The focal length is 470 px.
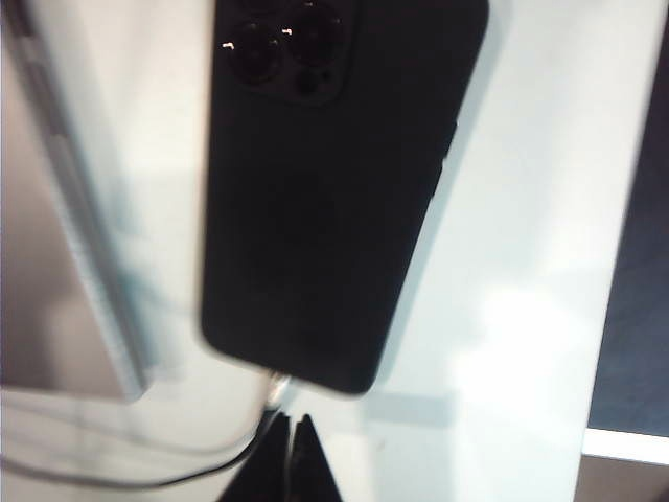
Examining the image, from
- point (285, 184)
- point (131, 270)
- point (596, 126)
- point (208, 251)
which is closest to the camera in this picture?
point (596, 126)

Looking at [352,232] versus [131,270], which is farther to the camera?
[131,270]

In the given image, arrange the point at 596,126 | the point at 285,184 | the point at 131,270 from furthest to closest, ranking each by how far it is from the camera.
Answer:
the point at 131,270 → the point at 285,184 → the point at 596,126

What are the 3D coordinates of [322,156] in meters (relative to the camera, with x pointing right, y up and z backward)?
(-0.006, 0.032, -0.162)

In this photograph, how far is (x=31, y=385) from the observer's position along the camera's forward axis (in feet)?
0.792

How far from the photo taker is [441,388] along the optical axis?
20.7 cm

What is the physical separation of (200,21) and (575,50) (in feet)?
0.390

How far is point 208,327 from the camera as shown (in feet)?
0.701

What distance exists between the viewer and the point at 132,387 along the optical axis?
0.736 ft

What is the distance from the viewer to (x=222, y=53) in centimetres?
15.3

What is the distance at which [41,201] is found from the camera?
0.187 metres

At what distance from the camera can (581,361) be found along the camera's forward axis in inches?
7.24

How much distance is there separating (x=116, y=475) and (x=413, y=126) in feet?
0.927

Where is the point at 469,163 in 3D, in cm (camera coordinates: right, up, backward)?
(4.4, 2.9, -16.1)

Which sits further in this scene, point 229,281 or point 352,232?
point 229,281

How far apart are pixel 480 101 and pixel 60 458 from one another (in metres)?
0.323

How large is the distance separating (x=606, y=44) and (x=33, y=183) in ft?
0.663

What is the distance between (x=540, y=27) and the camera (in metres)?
0.138

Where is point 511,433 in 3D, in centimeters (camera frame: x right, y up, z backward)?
(7.4, -8.0, -20.8)

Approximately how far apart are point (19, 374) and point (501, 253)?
0.784 ft

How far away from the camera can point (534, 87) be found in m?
0.146

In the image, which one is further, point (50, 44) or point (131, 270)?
point (131, 270)

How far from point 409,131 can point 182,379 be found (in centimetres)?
17.2
